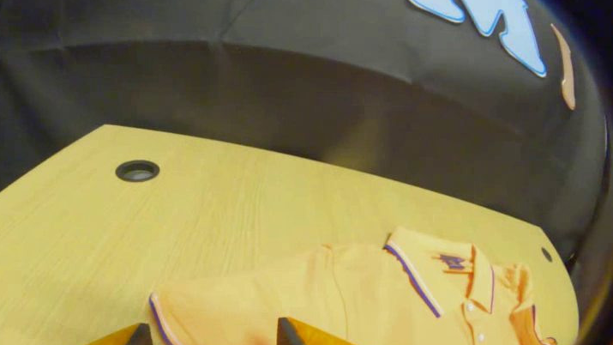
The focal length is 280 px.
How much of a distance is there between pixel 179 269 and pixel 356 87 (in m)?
0.395

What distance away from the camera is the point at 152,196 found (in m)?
0.256

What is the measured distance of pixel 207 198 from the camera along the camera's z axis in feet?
0.933

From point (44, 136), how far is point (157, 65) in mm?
353

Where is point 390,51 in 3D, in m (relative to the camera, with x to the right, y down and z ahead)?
(0.159, -0.226, 0.411)

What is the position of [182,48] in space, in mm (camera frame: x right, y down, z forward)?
(-186, -244, 384)

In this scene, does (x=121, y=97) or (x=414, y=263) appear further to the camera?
(x=121, y=97)

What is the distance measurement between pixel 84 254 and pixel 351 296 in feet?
0.753

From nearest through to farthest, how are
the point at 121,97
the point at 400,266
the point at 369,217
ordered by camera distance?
the point at 400,266
the point at 369,217
the point at 121,97

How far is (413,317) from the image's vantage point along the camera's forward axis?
0.672ft

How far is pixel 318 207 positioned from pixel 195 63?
0.324 meters

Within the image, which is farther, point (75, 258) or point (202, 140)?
point (202, 140)

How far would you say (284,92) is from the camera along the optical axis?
0.431 meters

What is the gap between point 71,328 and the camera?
0.320 feet

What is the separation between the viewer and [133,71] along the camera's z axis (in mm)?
387

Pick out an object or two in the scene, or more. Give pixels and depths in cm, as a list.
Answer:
- wooden table (51, 255): 13.9 cm

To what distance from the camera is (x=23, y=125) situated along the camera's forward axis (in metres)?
0.381

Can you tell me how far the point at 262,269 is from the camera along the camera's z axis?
213 mm
